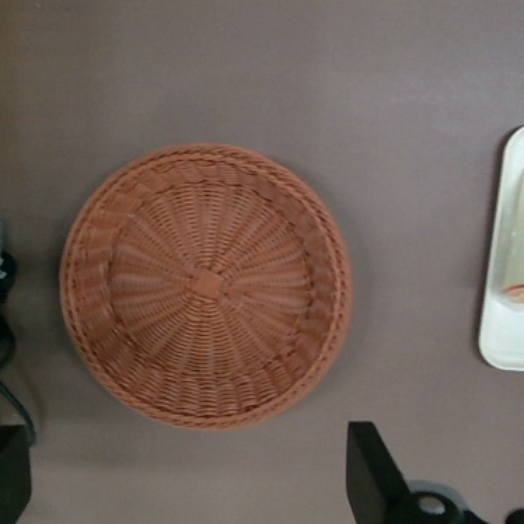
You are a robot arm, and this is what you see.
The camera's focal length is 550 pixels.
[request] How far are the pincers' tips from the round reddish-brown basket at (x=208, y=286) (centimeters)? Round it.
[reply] 43
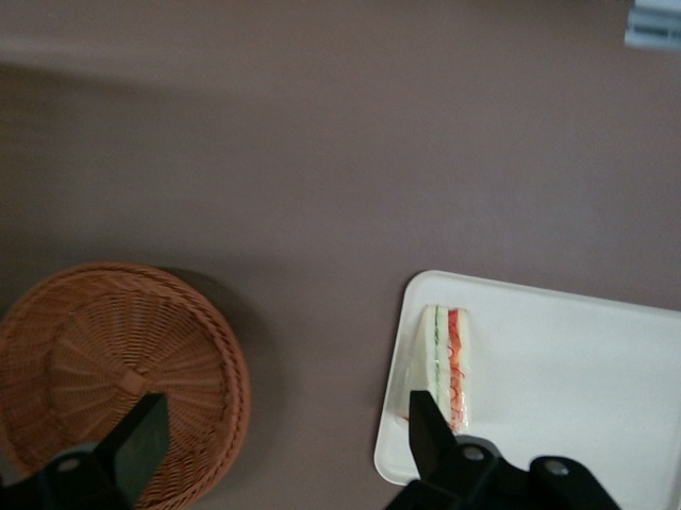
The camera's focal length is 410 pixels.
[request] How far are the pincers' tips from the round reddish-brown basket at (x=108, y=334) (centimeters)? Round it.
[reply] 42
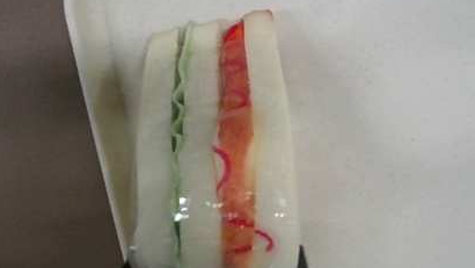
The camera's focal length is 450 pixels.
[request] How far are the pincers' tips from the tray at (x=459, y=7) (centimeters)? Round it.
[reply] 13
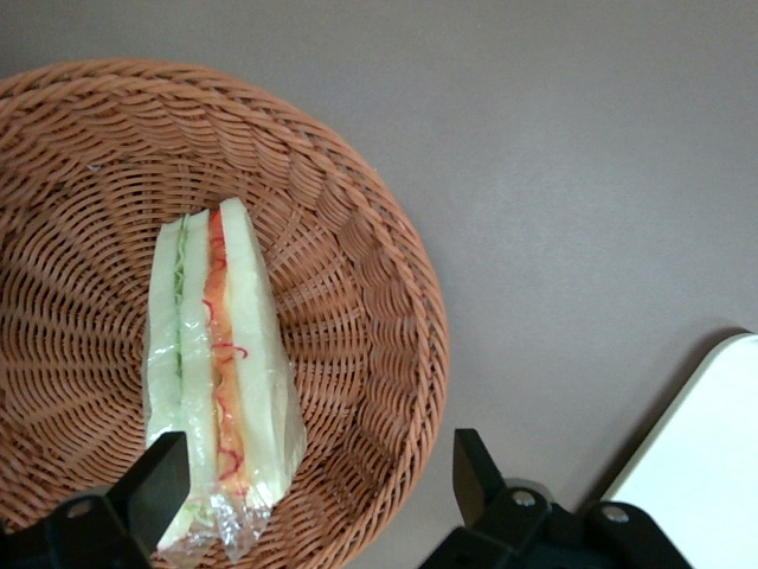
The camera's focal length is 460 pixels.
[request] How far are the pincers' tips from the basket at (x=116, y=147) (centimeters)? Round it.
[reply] 19
